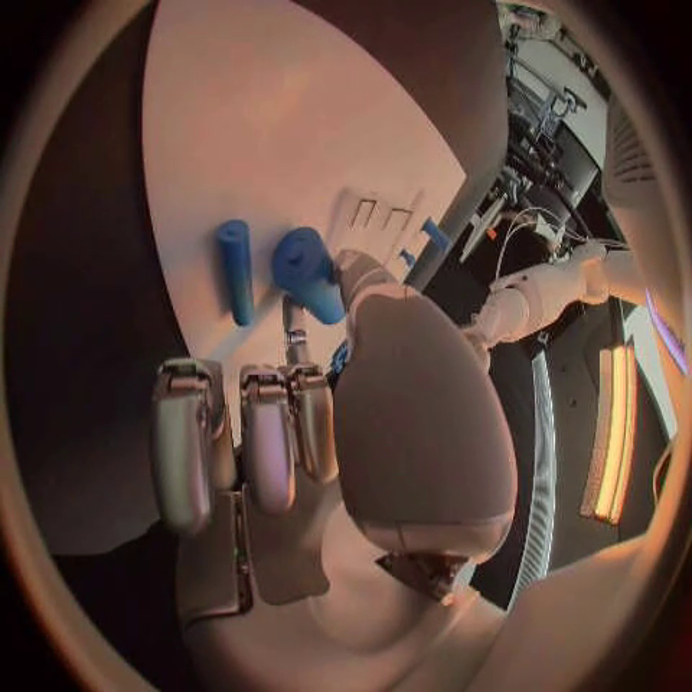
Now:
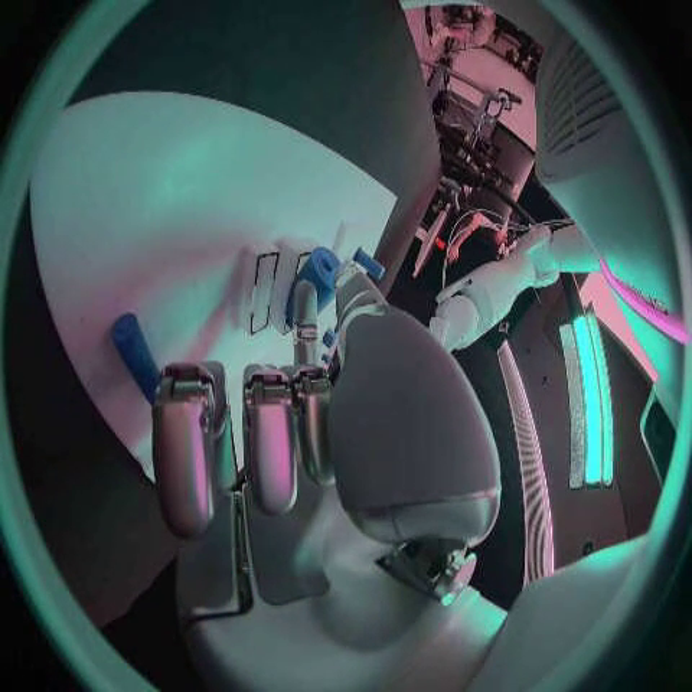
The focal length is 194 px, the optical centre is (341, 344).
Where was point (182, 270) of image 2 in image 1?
[290, 191]
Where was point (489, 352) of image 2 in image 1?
[524, 360]
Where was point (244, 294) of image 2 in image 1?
[336, 234]
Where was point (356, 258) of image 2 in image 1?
[425, 227]
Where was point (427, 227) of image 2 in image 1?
[481, 213]
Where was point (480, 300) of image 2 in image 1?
[533, 299]
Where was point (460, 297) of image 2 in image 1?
[514, 291]
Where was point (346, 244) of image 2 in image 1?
[421, 210]
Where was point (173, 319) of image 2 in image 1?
[270, 239]
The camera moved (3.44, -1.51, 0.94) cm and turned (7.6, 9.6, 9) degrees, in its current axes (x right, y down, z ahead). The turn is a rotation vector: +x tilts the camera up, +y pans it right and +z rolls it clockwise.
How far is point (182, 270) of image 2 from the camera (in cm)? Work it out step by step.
In image 1: (290, 191)
Lens distortion: too large to triangulate
Depth ≈ 8.0 cm
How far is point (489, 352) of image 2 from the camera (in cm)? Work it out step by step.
In image 1: (524, 360)
Lens distortion: too large to triangulate
Depth ≈ 230.3 cm
